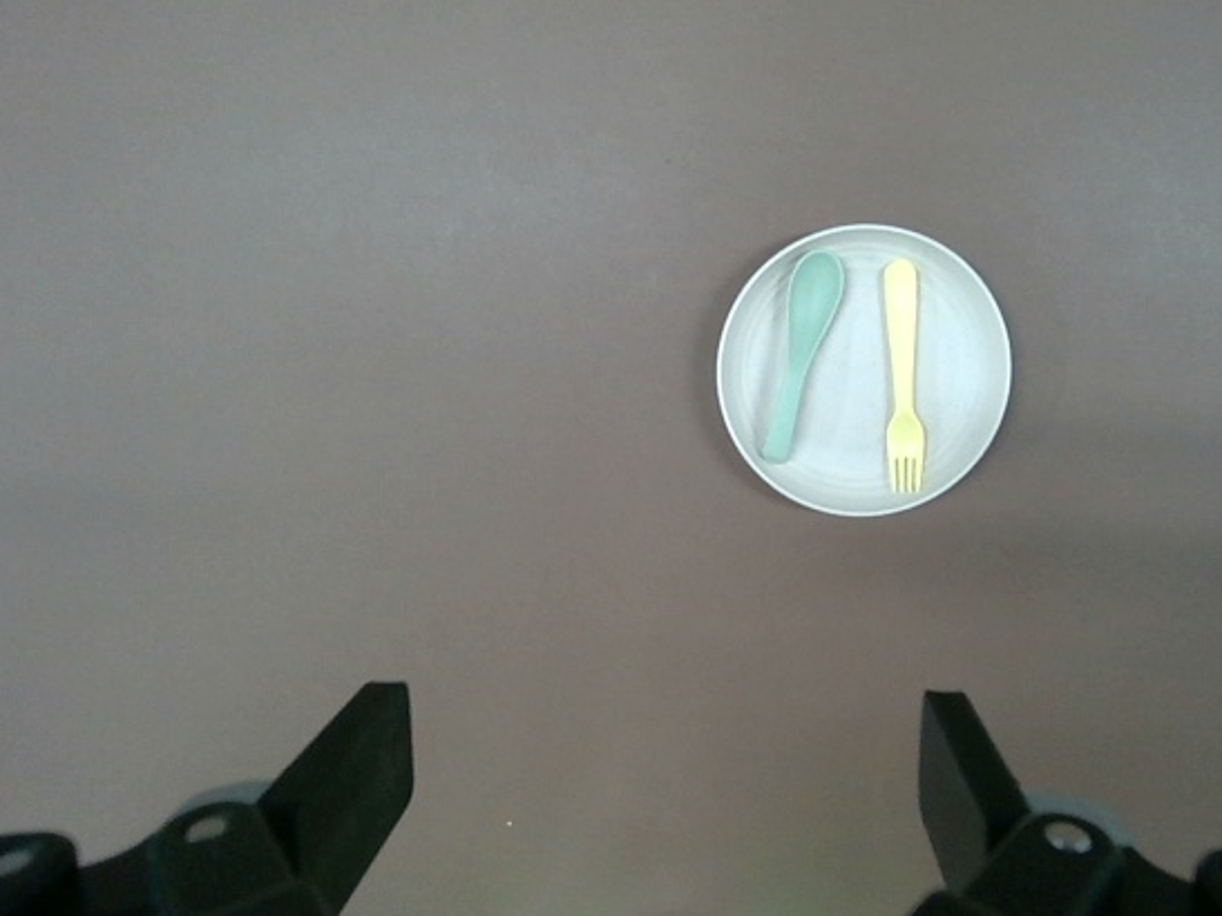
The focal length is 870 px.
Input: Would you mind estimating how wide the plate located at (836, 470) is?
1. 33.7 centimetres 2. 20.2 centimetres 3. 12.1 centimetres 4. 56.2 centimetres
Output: 2
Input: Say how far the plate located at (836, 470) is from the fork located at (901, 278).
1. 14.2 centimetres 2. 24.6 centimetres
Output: 1
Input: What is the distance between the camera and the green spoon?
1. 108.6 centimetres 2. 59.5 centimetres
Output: 2
